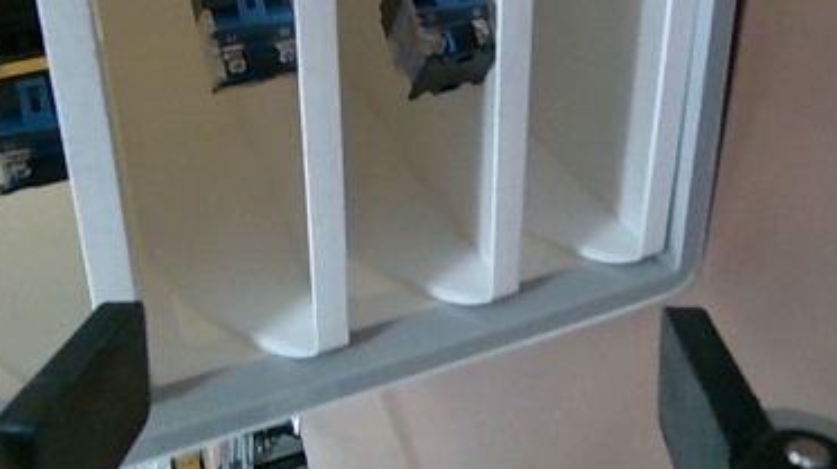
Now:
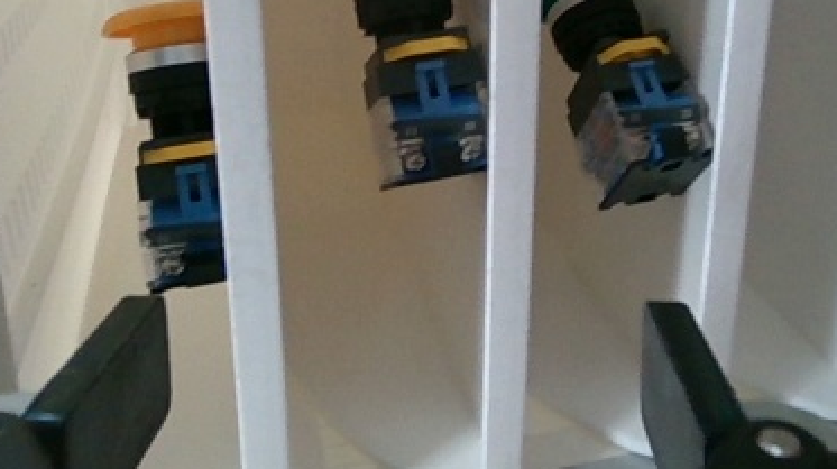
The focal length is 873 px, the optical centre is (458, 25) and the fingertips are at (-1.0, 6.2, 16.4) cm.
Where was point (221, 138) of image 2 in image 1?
[51, 53]
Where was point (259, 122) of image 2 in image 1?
[86, 37]
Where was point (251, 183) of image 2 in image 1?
[83, 91]
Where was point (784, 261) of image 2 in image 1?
[580, 136]
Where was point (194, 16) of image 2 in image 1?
out of view
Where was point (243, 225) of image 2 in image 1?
[79, 129]
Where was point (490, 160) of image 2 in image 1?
[299, 61]
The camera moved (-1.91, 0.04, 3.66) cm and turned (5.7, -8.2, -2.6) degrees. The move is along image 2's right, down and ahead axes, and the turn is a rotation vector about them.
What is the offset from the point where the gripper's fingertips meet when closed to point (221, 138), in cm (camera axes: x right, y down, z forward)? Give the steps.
Same point in image 1: (51, 53)
Lens distortion: small, but there's too little parallax to triangulate reliably
Depth by eye: about 19.7 cm
Right of the camera = (x - centre x) * depth / focal length = (221 - 458) * 19.7 / 873 = -5.3 cm
Down from the camera = (y - centre y) * depth / focal length = (138 - 25) * 19.7 / 873 = 2.5 cm
From the fingertips = (right, down, depth) - fingertips = (-5.3, 2.5, 19.7) - (-1.0, 6.2, 16.4) = (-4.3, -3.7, 3.3) cm
Between the fingers? no
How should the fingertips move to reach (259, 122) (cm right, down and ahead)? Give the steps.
Same point in image 1: (86, 37)
Lens distortion: small, but there's too little parallax to triangulate reliably
Depth by eye: about 19.7 cm
Right of the camera = (x - centre x) * depth / focal length = (259 - 458) * 19.7 / 873 = -4.5 cm
Down from the camera = (y - centre y) * depth / focal length = (122 - 25) * 19.7 / 873 = 2.2 cm
From the fingertips = (right, down, depth) - fingertips = (-4.5, 2.2, 19.7) - (-1.0, 6.2, 16.4) = (-3.5, -4.0, 3.3) cm
Between the fingers? no
